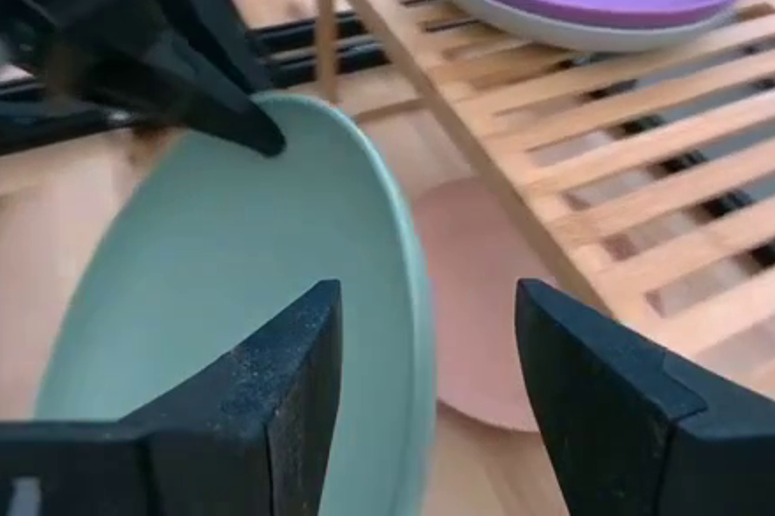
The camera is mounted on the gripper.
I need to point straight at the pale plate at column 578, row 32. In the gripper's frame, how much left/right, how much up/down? 8.4 cm to the right, then 3.6 cm up
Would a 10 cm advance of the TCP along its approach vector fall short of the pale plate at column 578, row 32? yep
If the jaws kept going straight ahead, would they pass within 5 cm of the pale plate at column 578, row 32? nope
